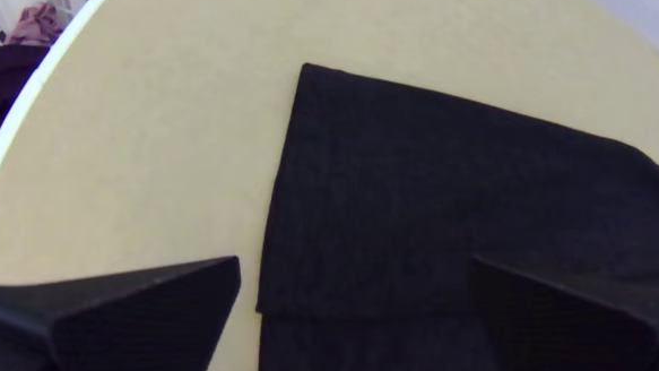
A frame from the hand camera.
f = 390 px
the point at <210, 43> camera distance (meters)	0.26
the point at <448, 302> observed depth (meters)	0.23
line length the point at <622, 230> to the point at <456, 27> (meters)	0.23
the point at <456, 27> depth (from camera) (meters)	0.30
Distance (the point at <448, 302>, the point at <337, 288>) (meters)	0.07
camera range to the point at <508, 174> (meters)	0.26
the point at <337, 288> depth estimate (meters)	0.22
